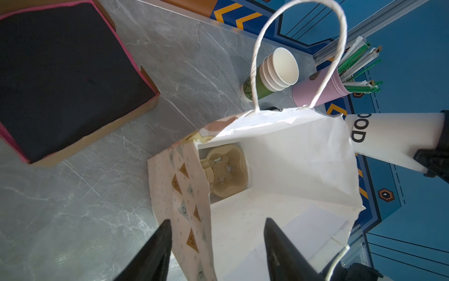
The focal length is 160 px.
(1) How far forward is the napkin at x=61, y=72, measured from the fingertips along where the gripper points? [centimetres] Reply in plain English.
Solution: Along the tool axis, the napkin at x=61, y=72 sits beyond the tool tip by 20.5 cm.
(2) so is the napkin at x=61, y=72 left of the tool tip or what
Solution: Yes.
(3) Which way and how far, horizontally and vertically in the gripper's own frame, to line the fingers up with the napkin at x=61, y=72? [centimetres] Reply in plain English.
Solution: The in-plane displacement from the gripper axis to the napkin at x=61, y=72 amounts to 25.2 cm left and 6.2 cm up.
